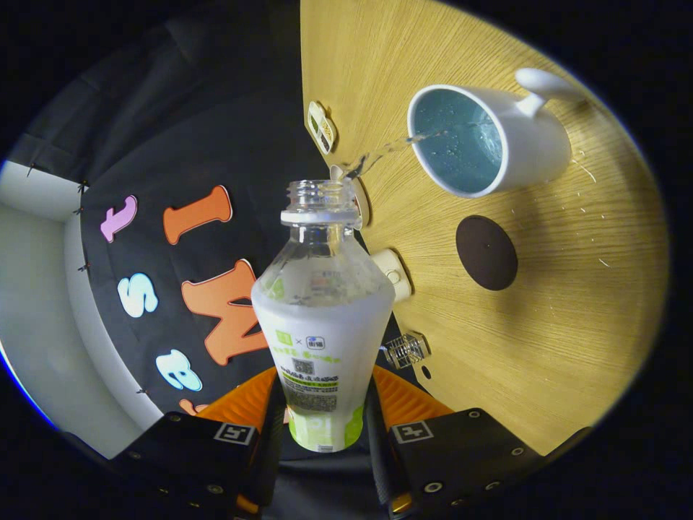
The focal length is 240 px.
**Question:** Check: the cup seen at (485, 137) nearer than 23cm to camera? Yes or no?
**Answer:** yes

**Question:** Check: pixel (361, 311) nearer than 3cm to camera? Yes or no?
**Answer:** no

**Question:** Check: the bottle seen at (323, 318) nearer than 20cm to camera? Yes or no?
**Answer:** yes

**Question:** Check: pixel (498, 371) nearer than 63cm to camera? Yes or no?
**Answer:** yes

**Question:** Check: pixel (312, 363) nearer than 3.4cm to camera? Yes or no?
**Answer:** no

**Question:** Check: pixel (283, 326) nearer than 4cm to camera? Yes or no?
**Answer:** no

